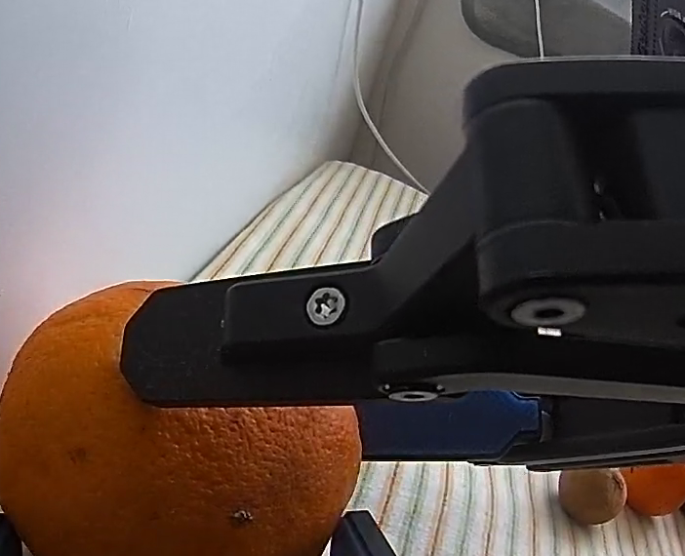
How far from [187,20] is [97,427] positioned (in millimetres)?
105

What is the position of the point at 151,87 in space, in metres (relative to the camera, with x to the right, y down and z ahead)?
(-0.044, -0.048, 0.136)

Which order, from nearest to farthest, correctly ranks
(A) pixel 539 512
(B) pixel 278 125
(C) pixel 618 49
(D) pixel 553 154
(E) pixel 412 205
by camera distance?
(D) pixel 553 154 → (A) pixel 539 512 → (B) pixel 278 125 → (E) pixel 412 205 → (C) pixel 618 49

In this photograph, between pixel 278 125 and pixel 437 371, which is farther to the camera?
pixel 278 125

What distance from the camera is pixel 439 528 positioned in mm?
170

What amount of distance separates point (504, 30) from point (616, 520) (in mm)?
393

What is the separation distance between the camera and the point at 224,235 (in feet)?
0.829

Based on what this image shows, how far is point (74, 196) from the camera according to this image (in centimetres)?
12.2

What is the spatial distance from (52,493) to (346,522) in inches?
2.13

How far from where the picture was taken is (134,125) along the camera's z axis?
0.446ft

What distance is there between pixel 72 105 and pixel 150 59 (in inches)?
1.18

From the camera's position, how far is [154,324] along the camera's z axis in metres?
0.088

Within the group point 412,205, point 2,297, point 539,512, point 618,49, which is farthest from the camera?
point 618,49

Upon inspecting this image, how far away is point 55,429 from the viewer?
3.47 inches

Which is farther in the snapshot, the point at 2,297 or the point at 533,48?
the point at 533,48

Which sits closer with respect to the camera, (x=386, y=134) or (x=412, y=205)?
(x=412, y=205)

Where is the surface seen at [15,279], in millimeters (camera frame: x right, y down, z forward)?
(-67, -1, 110)

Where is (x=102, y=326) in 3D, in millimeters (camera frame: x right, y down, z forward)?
(-41, 8, 98)

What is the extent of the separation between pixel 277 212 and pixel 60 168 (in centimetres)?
19.7

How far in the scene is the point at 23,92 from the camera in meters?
0.091

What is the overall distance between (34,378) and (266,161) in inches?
7.55

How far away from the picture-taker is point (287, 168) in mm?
313

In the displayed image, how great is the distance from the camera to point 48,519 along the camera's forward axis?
8.5 centimetres
